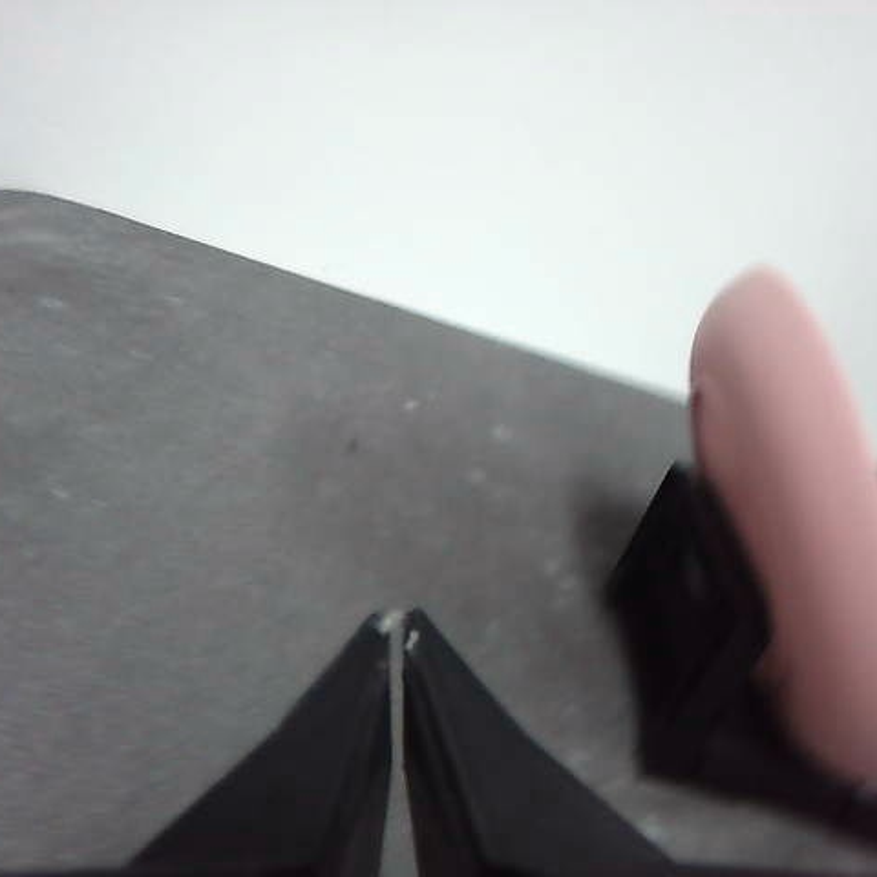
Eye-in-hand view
Along the gripper's own axes, the black rack seen at <695, 640> is offset from the fingertips by 11.6cm right, 11.7cm down and 17.4cm forward.
The side offset from the fingertips to the pink plate seen at <803, 530> works out to 12.4cm right.
The along-axis distance from the fingertips to the pink plate seen at <803, 530> works out to 12.6cm.
